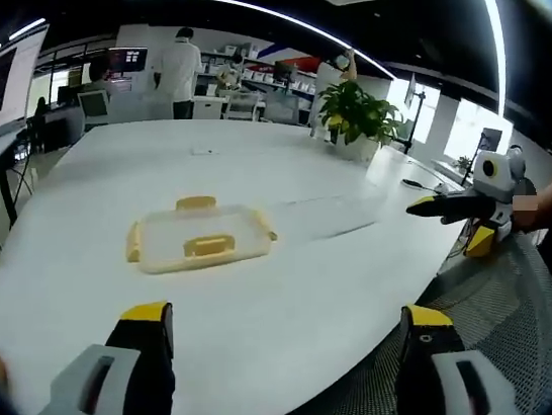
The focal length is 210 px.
If I'm looking through this camera, how far away is the point at (205, 111) (meters)?
Answer:
2.87
how far is the white table located at (302, 292) from the point at (130, 114) in real life
In meters, please.
Answer:
3.53
Looking at this photo, what's the depth of the white table located at (302, 292) (meters)?
Answer:
0.23
